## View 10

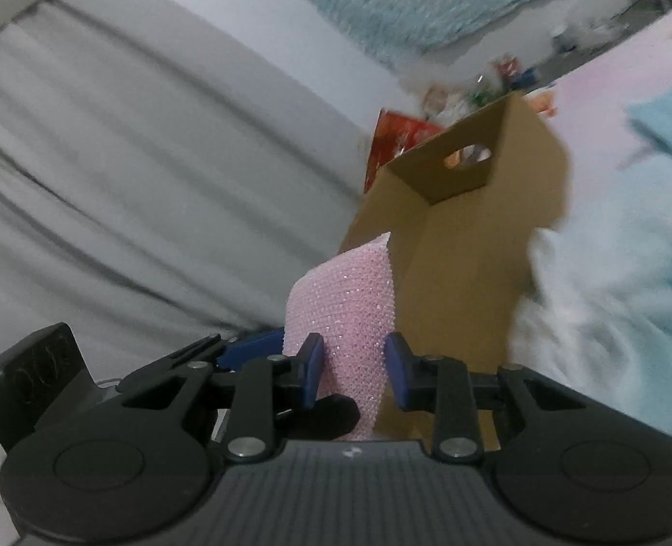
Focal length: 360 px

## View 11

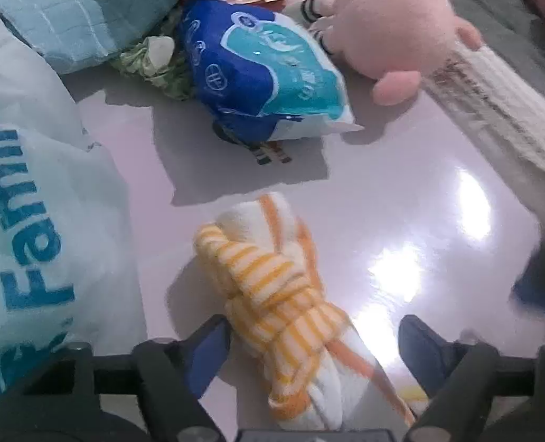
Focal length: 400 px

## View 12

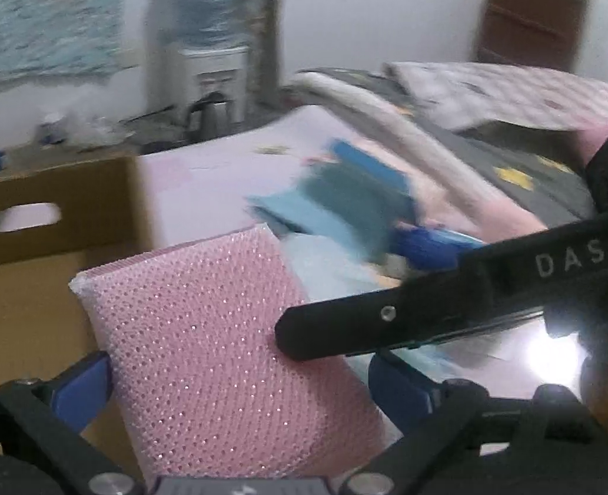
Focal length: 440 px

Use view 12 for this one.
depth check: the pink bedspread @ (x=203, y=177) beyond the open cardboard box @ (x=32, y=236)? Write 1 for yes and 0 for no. 1
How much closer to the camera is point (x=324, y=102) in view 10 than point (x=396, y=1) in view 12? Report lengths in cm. 41 cm.
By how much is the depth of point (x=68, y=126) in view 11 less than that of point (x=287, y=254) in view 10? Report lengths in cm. 147 cm.
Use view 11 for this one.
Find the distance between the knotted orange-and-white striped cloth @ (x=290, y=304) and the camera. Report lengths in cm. Roughly 13 cm.
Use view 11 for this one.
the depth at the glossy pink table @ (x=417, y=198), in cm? Roughly 23 cm.
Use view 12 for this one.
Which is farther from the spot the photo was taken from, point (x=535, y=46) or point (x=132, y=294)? Point (x=535, y=46).
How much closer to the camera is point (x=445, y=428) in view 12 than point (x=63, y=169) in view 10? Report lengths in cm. 98 cm.
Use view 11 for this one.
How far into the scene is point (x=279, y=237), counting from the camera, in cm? Roughly 15 cm.
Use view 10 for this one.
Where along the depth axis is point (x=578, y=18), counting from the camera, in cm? Roughly 100 cm.
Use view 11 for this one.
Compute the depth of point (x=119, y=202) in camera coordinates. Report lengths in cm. Roughly 15 cm.
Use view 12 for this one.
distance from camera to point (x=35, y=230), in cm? Roughly 43 cm.
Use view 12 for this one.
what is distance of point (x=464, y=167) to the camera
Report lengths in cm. Roughly 63 cm.
